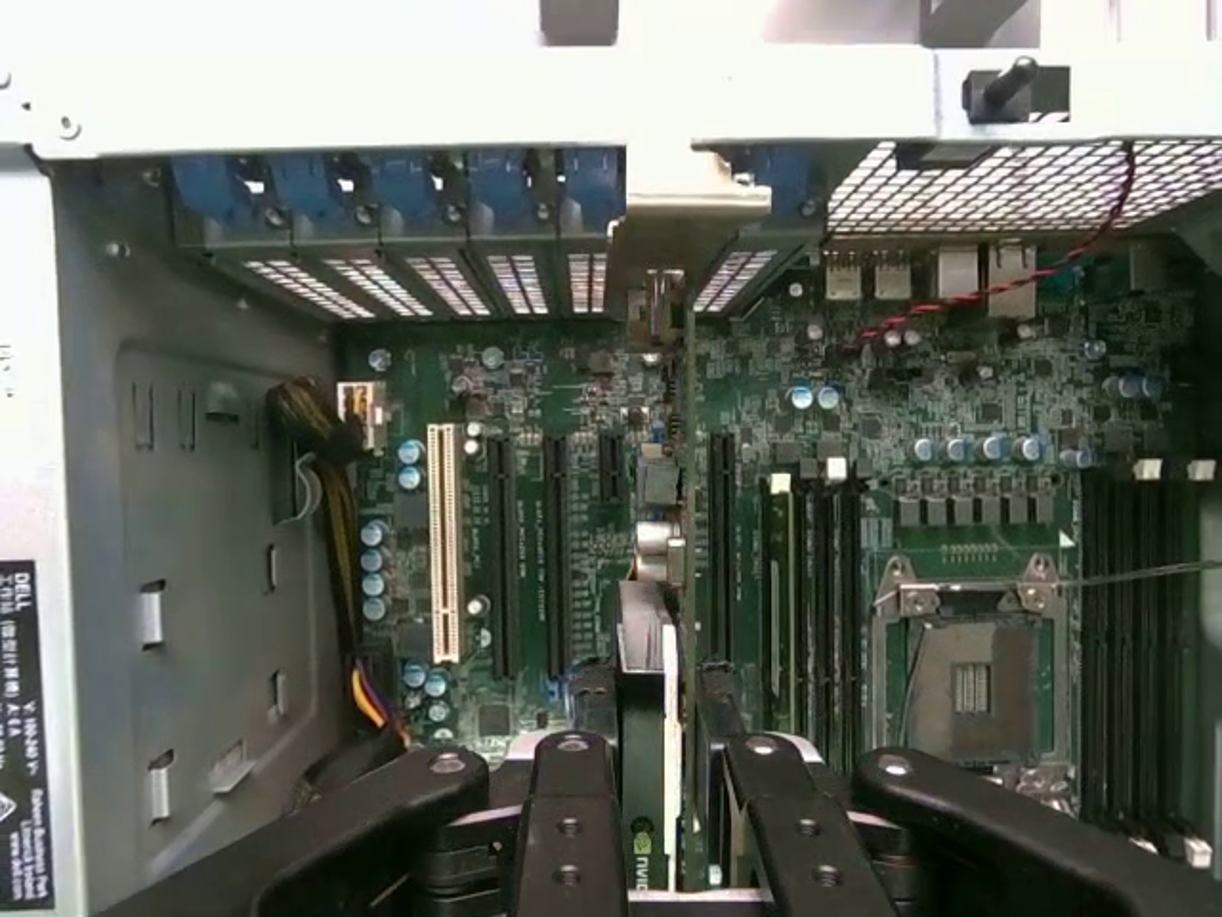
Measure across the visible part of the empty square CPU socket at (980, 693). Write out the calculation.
Actual size ≈ 5.2 cm
Endpoints: (908, 698), (1040, 690)
Apparent size = √((1040 − 908)² + (698 − 690)²) = 132 px
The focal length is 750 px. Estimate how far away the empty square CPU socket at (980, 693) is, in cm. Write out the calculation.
Distance from the camera = focal length × actual size ÷ apparent size = 750 × 5.2 ÷ 132 = 29.5 cm
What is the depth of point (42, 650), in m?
0.136
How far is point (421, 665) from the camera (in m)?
0.277
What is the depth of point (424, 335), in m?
0.280
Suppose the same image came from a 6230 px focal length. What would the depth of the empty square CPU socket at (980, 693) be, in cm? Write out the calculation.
Distance from the camera = focal length × actual size ÷ apparent size = 6230 × 5.2 ÷ 132 = 245.4 cm
